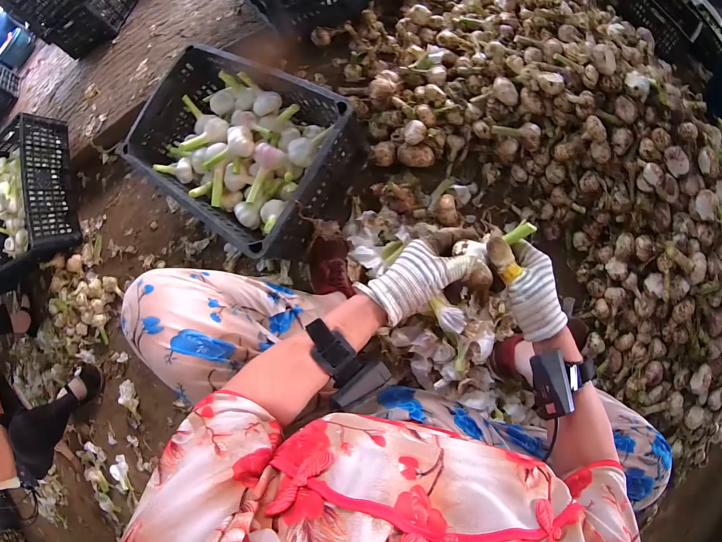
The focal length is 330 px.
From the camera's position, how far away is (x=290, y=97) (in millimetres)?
564

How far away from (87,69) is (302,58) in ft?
2.90

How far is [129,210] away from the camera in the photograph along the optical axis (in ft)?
2.47

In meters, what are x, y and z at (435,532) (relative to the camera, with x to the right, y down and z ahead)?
(0.055, 0.172, 0.167)

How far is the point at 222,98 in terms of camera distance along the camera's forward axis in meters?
0.60

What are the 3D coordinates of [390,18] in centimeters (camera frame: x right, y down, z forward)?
(9.6, -65.5, 68.6)

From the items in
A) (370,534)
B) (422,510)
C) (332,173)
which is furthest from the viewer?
(332,173)

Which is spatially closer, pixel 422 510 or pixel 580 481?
pixel 422 510

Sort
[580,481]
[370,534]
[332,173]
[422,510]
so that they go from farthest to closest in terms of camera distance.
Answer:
[332,173], [580,481], [422,510], [370,534]

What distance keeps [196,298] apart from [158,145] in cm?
49.7

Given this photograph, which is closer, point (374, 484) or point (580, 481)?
point (374, 484)

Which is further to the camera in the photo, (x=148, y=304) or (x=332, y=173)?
(x=332, y=173)

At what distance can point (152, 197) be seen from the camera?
750 mm

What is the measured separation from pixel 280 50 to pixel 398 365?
79.1cm

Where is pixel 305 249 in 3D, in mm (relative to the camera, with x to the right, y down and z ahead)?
(-114, -45, 678)

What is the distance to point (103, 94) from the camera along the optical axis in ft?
2.34

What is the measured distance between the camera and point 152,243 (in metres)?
0.74

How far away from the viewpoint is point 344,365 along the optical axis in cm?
32.7

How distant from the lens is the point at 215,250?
722 mm

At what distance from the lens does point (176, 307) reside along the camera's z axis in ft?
1.03

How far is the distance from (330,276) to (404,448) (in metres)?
0.42

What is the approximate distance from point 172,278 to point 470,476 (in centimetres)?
34.9

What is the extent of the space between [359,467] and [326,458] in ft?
0.08
